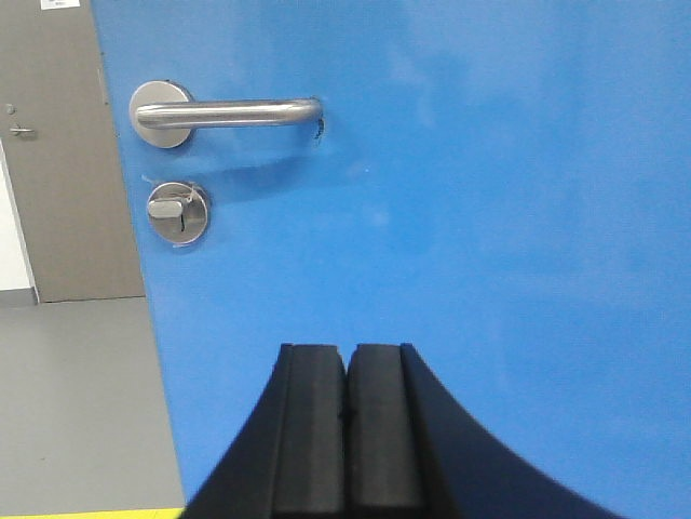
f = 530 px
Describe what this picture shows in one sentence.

A dark gripper points toward an open blue door with a silver lever handle and a round lock, with a grey-brown door and grey floor visible beyond it on the left.

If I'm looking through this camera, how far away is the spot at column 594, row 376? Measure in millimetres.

480

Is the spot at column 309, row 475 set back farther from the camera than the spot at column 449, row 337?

nope

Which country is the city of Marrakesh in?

Morocco

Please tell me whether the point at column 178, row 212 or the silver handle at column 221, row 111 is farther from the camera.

point at column 178, row 212

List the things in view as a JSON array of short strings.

["blue door", "silver lever handle", "round silver lock with a thumb turn", "grey-brown door", "grey floor", "white wall", "yellow strip", "dark gripper fingers"]

